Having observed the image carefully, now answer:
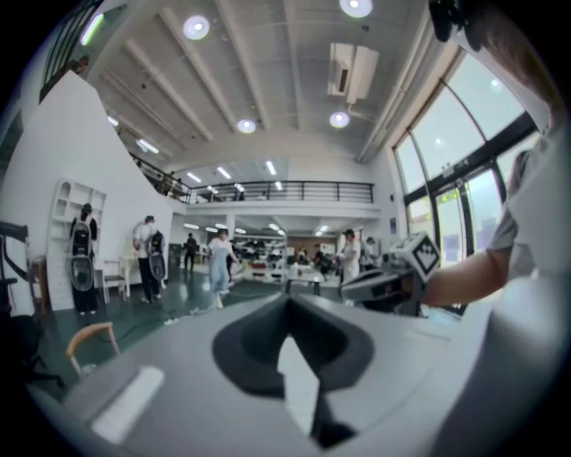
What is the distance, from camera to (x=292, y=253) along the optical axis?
287.23 inches

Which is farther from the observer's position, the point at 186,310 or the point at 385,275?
the point at 186,310

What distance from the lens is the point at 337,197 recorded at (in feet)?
14.360

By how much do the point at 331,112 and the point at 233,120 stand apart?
3.834 metres

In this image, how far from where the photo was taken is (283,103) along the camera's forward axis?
149.07 inches

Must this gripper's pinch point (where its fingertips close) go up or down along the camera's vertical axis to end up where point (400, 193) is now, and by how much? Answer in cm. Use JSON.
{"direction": "up", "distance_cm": 106.4}

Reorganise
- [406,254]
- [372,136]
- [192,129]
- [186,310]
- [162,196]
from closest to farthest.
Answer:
[406,254], [186,310], [372,136], [162,196], [192,129]

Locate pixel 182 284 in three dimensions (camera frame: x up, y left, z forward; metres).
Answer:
(-1.472, 2.798, 2.932)

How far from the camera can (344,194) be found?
441.3 centimetres

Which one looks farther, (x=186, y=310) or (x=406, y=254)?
(x=186, y=310)

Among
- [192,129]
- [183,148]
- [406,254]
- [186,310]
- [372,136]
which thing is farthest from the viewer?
[183,148]

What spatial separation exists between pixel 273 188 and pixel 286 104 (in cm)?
320.4

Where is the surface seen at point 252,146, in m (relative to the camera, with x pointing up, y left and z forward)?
(3.454, 1.463, 5.027)

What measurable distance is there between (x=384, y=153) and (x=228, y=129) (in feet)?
20.327

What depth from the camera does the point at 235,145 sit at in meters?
5.129

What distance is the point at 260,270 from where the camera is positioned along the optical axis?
4.907m

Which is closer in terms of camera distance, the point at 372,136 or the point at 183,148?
the point at 372,136

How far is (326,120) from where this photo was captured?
4.118 m

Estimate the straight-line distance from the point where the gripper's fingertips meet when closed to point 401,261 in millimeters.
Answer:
216

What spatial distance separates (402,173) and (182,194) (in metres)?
8.131

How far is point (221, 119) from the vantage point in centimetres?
431.6

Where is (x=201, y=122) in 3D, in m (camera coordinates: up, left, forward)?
(4.587, 3.685, 4.303)

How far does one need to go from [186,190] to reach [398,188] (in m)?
8.173

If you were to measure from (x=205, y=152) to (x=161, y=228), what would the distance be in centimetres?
450.5

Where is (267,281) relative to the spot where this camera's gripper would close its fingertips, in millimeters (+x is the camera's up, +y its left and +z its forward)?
(-1801, 712, 4459)

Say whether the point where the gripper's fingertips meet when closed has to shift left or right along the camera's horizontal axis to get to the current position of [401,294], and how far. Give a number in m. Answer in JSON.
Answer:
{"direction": "right", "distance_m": 0.200}

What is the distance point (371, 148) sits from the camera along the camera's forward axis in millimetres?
3773
